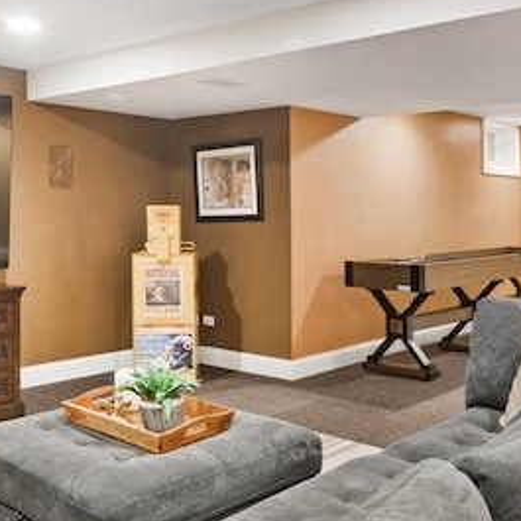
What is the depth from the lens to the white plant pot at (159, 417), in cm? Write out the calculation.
Edge pixels: (139, 415), (184, 415)
True span across the line of sight ≈ 15.6 cm
Apparent span = 184 − 139 = 45 px
Focal length ≈ 720 px
Depth = focal length × true span ÷ apparent span = 720 × 15.6 ÷ 45 = 249.6 cm
